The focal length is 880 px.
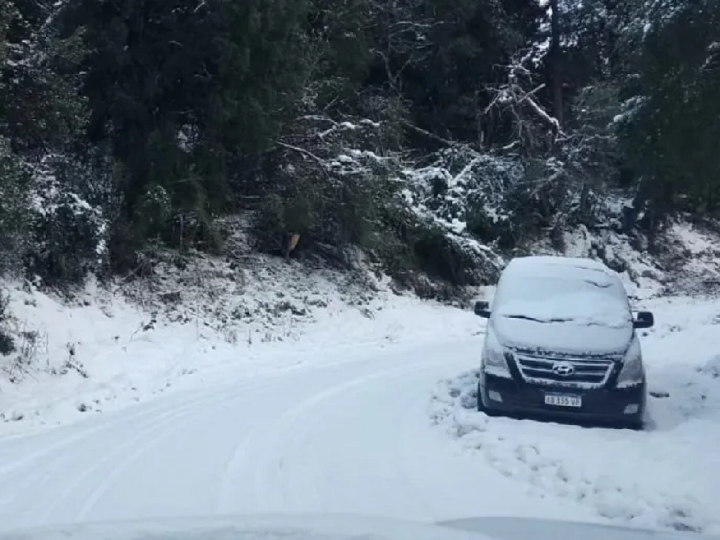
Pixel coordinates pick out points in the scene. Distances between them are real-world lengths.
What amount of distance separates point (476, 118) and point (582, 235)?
6.36m

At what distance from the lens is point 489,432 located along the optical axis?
32.2 ft

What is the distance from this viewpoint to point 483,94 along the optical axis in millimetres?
29559

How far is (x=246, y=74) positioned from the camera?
1836cm

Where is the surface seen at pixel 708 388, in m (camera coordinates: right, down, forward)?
(5.09, 1.74, 12.80)

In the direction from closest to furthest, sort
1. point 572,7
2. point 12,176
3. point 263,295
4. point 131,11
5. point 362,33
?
point 12,176
point 131,11
point 263,295
point 362,33
point 572,7

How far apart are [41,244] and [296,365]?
5162 mm

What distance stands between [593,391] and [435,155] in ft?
58.5

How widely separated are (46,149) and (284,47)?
18.2 feet

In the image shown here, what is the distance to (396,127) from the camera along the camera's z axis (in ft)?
79.1

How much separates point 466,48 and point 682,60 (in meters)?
15.7

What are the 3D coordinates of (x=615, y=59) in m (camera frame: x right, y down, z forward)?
(7.86, -6.48, 26.92)

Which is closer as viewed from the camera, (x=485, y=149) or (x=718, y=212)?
(x=485, y=149)

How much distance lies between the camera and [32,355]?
1344 cm

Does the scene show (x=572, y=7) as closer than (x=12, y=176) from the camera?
No

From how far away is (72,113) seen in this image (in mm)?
14749

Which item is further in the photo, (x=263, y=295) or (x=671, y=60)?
(x=263, y=295)

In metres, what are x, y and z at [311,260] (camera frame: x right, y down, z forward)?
(-1.29, -0.24, 23.22)

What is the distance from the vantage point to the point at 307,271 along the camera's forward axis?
22.6m

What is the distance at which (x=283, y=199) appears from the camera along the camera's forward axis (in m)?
21.5

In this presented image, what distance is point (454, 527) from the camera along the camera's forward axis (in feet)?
20.4

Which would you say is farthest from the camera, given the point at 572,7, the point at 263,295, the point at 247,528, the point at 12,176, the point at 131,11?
the point at 572,7

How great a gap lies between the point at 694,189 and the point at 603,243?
62.6 ft
